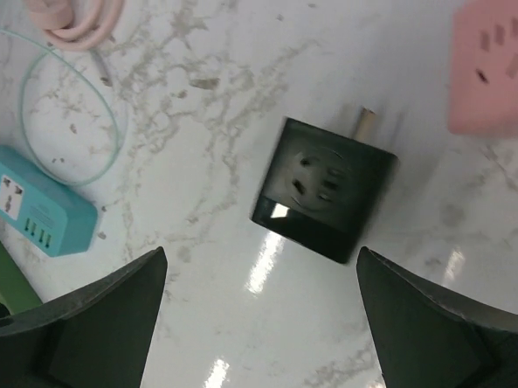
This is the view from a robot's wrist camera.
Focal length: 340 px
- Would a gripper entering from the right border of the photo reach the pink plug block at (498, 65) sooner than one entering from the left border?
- yes
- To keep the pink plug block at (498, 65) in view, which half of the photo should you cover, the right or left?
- left
